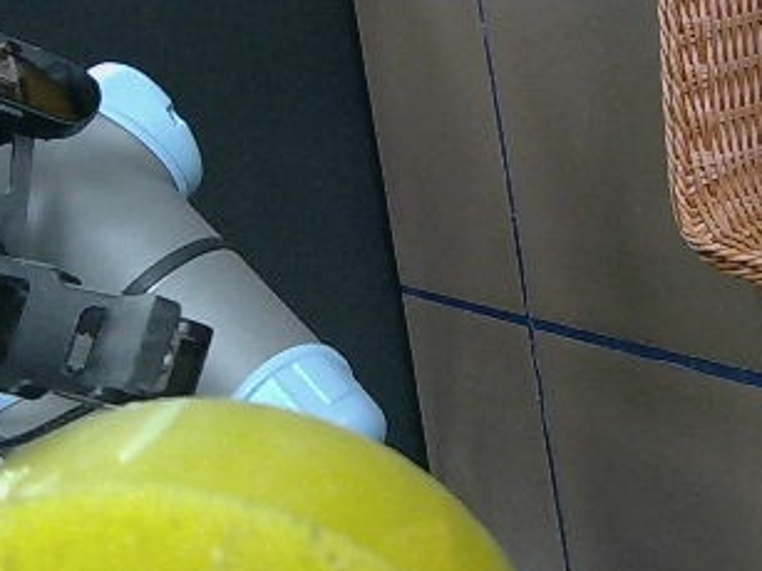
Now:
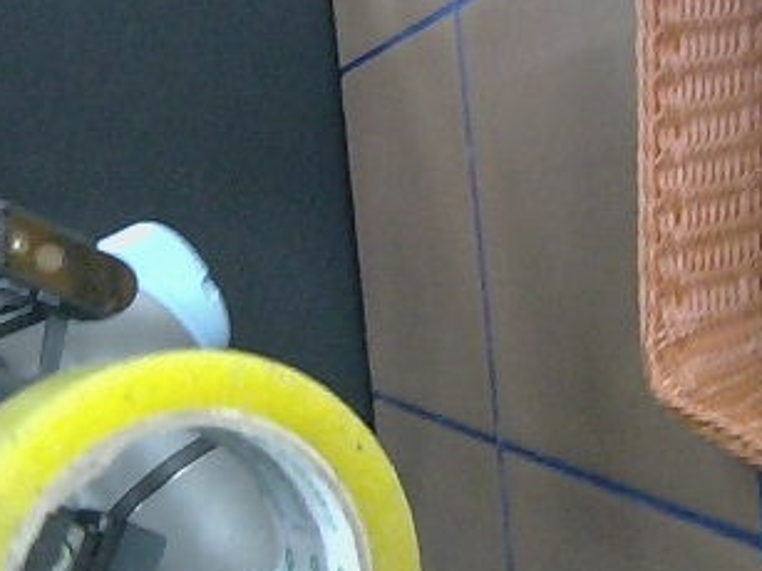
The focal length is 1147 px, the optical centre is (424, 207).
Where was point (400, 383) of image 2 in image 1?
[427, 274]
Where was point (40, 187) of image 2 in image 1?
hidden
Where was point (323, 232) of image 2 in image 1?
[340, 130]
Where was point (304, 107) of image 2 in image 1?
[311, 3]
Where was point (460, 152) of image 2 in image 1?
[473, 29]
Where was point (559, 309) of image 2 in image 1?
[585, 178]
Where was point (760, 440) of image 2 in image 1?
out of view
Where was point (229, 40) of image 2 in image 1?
out of view
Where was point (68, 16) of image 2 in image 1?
out of view
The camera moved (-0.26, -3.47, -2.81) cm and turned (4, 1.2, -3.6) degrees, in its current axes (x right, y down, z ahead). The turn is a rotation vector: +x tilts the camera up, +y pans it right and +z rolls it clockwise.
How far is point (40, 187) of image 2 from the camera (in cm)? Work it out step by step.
In image 1: hidden, so can't triangulate
Depth by eye ≈ 133.2 cm
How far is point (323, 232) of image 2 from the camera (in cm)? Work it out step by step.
In image 1: (340, 130)
Lens distortion: small
Corrected for the turn = (340, 130) rotated by (-4, -1.2, 3.6) degrees = (319, 204)
Parallax in y = 204 - 232 = -28 px
Pixels from centre = 204 - 207 = -3 px
Depth = (focal length · move down - pixels from centre · move ahead) / parallax = (1147 · (-3.47) - (-3) · (-2.81)) / (-28) = (-3980.09 - 8.43) / (-28) = -3988.52 / (-28) = 142.4 cm
